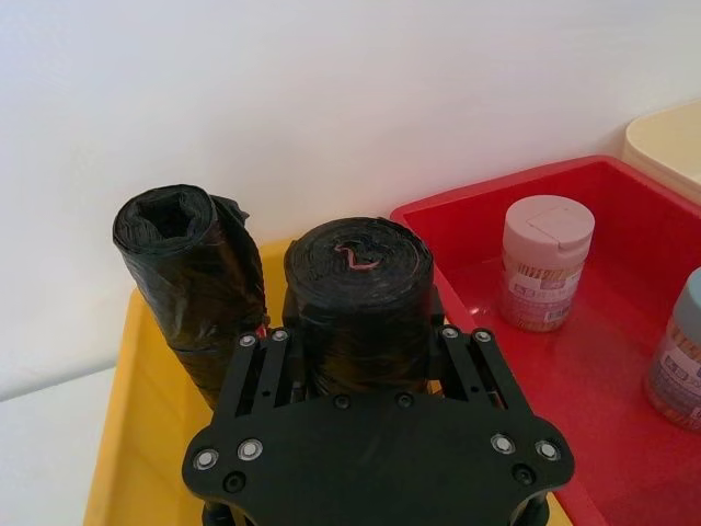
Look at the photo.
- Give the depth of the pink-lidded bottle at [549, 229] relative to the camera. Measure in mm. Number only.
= 259
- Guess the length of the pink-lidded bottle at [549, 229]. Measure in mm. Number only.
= 92
